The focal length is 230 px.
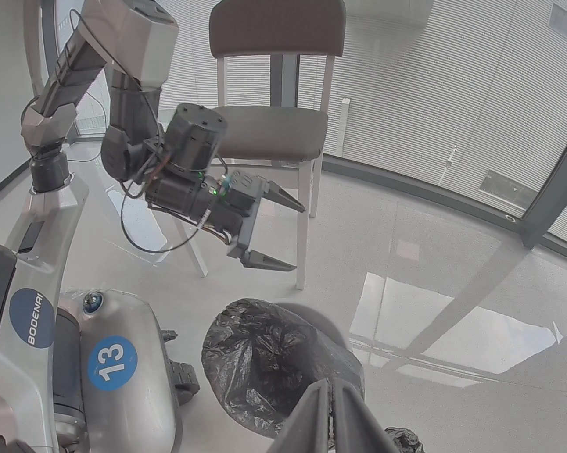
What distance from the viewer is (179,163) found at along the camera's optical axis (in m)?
0.249

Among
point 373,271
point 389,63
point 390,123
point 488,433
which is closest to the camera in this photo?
point 488,433

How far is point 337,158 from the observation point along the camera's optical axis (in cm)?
128.2

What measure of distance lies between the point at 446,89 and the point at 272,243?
3.443 ft

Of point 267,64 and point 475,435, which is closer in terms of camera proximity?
point 475,435

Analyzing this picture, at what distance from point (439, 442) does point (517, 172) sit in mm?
1286

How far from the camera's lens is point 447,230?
0.900 meters

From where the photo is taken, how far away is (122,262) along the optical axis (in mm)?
814

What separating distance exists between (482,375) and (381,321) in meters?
0.360

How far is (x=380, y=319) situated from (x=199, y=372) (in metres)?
0.525

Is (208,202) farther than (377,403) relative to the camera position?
No

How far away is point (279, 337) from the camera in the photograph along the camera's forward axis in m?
0.347

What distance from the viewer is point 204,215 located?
0.275 m

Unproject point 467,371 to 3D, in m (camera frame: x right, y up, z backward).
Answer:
(0.509, -0.398, -0.421)

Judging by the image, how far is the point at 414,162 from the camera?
3.572 feet

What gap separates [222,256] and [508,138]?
1.405 m

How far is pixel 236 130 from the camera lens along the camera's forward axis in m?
0.490

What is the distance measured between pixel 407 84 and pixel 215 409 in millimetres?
1409

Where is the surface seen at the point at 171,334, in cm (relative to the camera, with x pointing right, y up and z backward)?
(-28.7, -25.4, -50.8)

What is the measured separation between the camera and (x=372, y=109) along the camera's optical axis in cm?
105.2

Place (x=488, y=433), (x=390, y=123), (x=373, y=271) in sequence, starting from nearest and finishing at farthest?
(x=488, y=433) → (x=373, y=271) → (x=390, y=123)

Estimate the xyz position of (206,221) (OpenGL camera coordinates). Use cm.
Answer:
(-9.5, 0.8, -28.3)

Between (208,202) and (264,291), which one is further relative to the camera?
(264,291)
